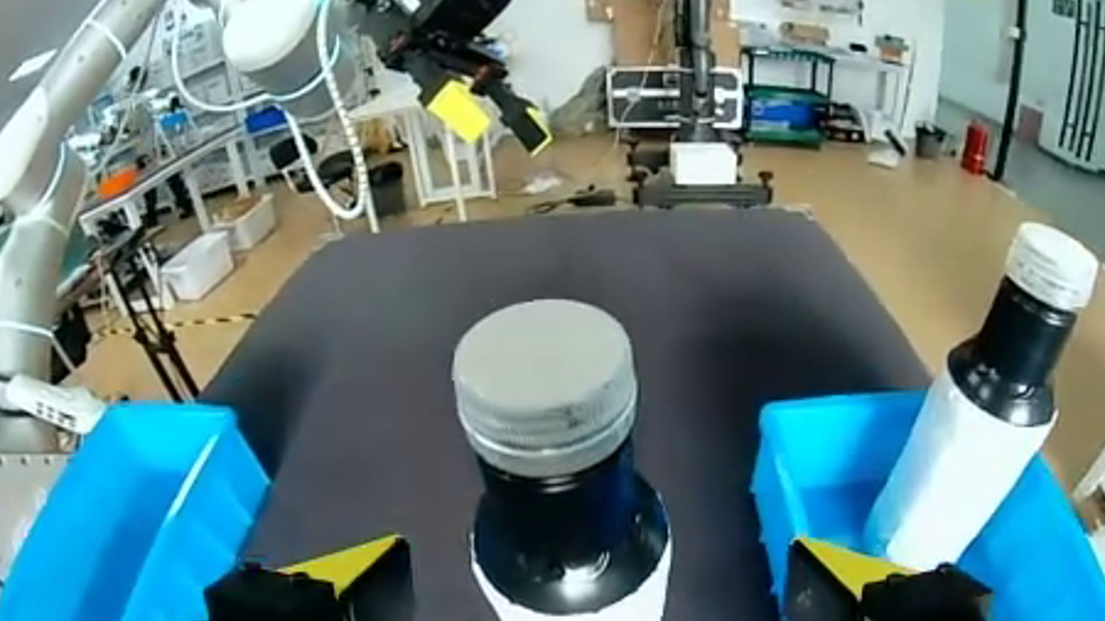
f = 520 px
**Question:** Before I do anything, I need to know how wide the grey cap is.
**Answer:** About 3.8 cm across.

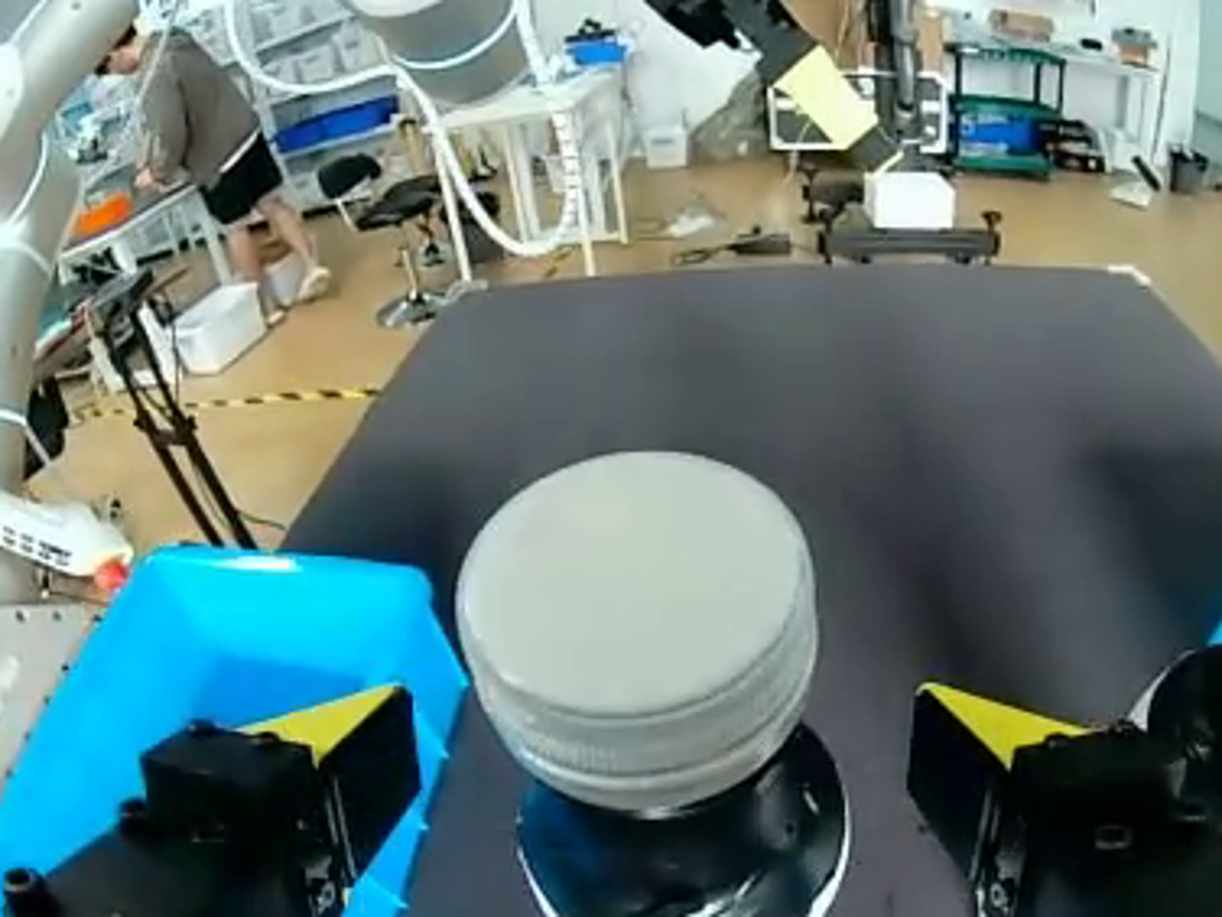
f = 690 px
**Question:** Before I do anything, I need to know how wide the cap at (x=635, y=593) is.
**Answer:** About 3.7 cm across.

